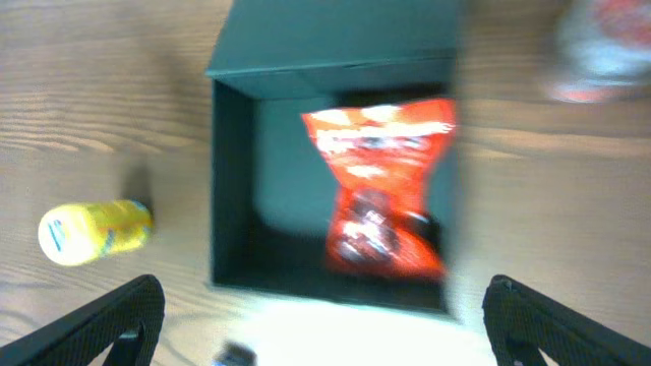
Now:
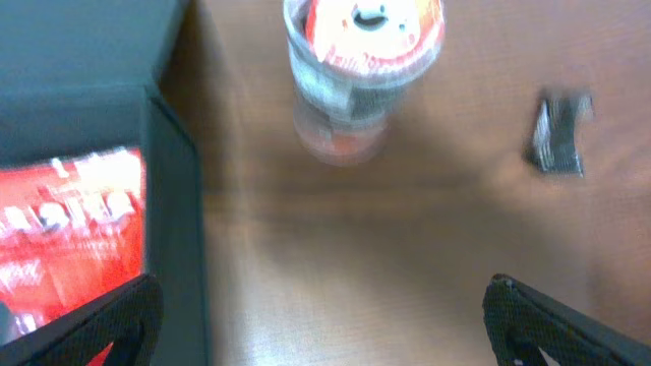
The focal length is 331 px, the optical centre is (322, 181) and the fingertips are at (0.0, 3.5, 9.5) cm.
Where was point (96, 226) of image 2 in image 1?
[409, 146]
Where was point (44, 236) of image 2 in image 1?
[378, 150]
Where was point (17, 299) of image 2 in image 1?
[375, 184]
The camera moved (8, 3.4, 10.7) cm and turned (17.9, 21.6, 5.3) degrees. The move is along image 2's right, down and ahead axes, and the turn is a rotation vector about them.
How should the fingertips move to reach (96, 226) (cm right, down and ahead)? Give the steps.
Match in image 1: (409, 146)
Lens distortion: small
Without the rotation = (409, 146) rotated by (-17.9, -21.6, -5.3) degrees = (283, 249)
Disparity in x = 283 - 96 = 187 px
Pixels from centre = 283 - 322 = -39 px
Depth = (focal length × move right - pixels from centre × move ahead) / disparity = (331 × 8 - (-39) × 10.7) / 187 = (2648 - (-417.3)) / 187 = 3065.3 / 187 = 16.4 cm
Right of the camera = (x - centre x) × depth / focal length = (96 - 322) × 16.4 / 331 = -11.2 cm
Down from the camera = (y - centre y) × depth / focal length = (226 - 181) × 16.4 / 331 = 2.2 cm
From the fingertips = (right, down, depth) - fingertips = (-11.2, 2.2, 16.4) - (0.0, 3.5, 9.5) = (-11.2, -1.3, 6.9) cm
Would closing now pinch that exact spot? no
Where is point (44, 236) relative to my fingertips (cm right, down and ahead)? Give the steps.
Match in image 1: (378, 150)
Lens distortion: small
Without the rotation = (378, 150) rotated by (-17.9, -21.6, -5.3) degrees = (252, 257)
Disparity in x = 252 - 44 = 208 px
Pixels from centre = 252 - 322 = -70 px
Depth = (focal length × move right - pixels from centre × move ahead) / disparity = (331 × 8 - (-70) × 10.7) / 208 = (2648 - (-749)) / 208 = 3397 / 208 = 16.3 cm
Right of the camera ≈ -13.9 cm
Down from the camera ≈ 2.7 cm
From the fingertips = (right, down, depth) - fingertips = (-13.9, 2.7, 16.3) - (0.0, 3.5, 9.5) = (-13.9, -0.8, 6.8) cm
Would closing now pinch that exact spot? no
